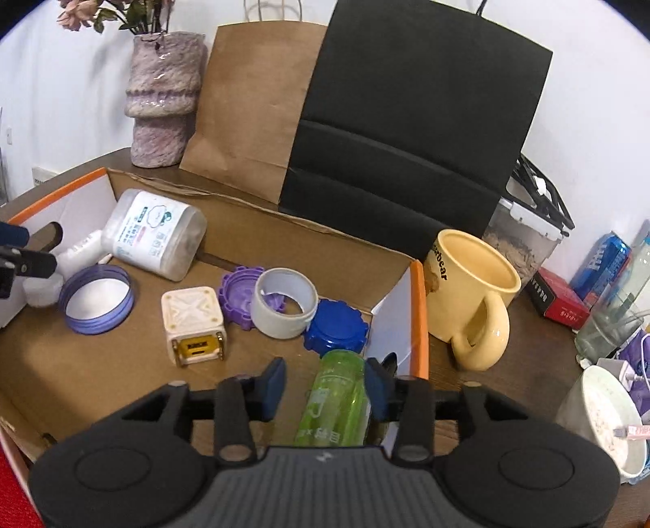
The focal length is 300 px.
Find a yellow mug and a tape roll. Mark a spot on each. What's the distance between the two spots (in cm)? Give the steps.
Yellow mug: pixel (470, 281), depth ≈ 23.1 cm
Tape roll: pixel (289, 283), depth ≈ 21.7 cm
Difference in the image plane ≈ 14.6 cm
Depth difference = 23.1 − 21.7 = 1.4 cm
Distance = √(difference in the image plane² + depth difference²) = √(14.6² + 1.4²) = 14.7 cm
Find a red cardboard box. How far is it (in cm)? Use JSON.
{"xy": [553, 297], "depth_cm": 34.3}
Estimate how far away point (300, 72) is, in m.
0.32
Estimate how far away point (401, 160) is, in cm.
31.3
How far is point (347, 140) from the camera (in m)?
0.32
